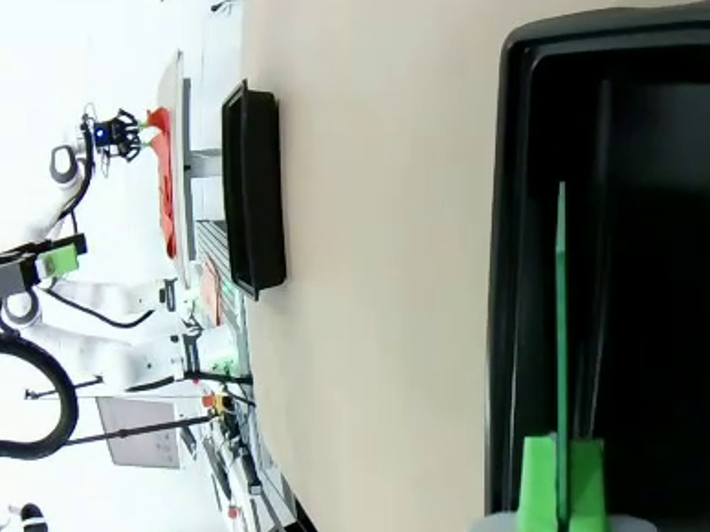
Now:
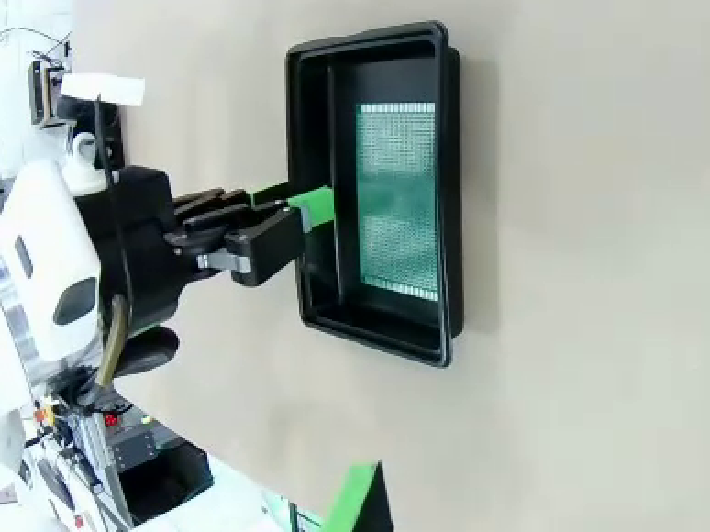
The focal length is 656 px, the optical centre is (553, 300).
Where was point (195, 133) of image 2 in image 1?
[362, 158]
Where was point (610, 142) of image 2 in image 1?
out of view
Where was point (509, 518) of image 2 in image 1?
out of view
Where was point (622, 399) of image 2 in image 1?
out of view
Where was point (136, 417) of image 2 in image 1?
hidden
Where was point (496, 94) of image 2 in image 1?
out of view
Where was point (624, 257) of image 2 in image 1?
out of view
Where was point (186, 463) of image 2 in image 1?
hidden
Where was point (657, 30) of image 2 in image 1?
out of view
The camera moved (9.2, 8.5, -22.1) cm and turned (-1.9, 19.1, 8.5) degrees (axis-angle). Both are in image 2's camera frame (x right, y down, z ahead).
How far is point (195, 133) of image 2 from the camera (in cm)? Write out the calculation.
Match in image 1: (362, 158)
Lens distortion: too large to triangulate
Depth ≈ 52.5 cm
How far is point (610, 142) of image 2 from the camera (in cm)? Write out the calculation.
Match in image 1: out of view, so can't triangulate
Depth ≈ 31.2 cm
